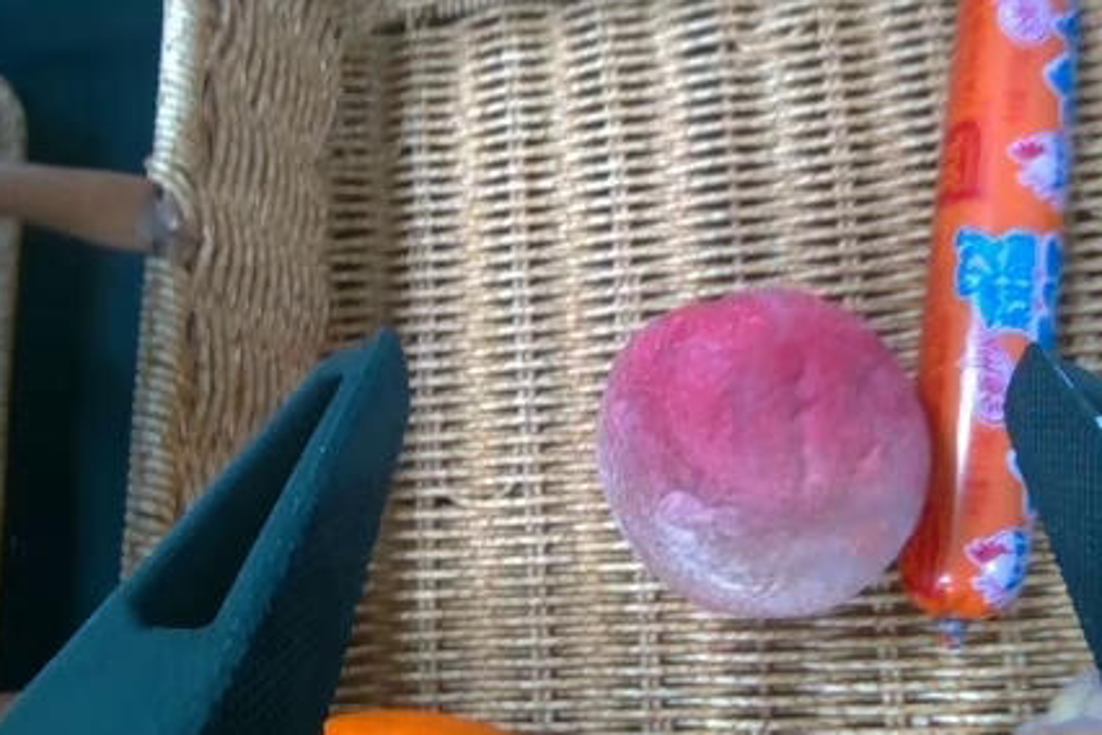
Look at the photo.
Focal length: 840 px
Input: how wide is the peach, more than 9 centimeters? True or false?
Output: False.
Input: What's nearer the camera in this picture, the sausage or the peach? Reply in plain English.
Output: The peach, it seems.
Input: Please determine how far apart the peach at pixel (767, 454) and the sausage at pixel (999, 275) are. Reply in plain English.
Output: I'd say 7.4 centimeters.
